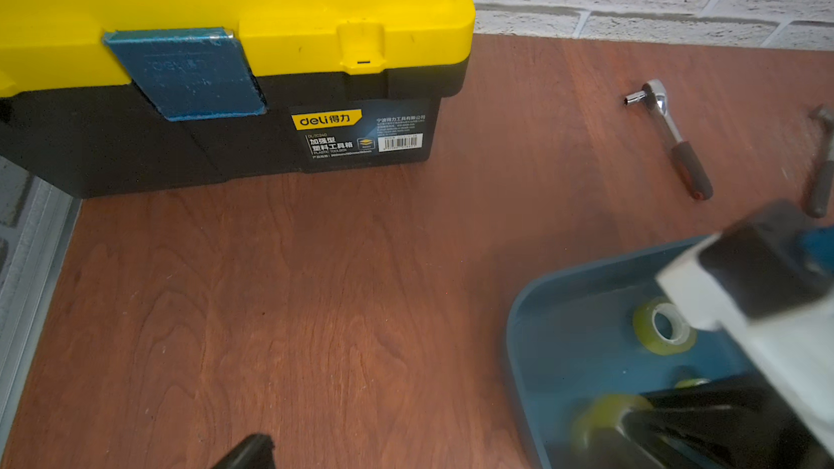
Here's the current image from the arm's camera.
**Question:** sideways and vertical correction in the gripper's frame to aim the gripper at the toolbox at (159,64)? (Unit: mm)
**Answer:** The in-plane displacement from the gripper axis to the toolbox at (159,64) amounts to 158 mm left and 90 mm up.

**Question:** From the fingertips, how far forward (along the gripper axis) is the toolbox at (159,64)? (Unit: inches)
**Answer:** Along where the gripper points, the separation between its tips and the toolbox at (159,64) is 6.1 in.

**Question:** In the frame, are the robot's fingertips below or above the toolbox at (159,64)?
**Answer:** The robot's fingertips appear below the toolbox at (159,64) in the frame.

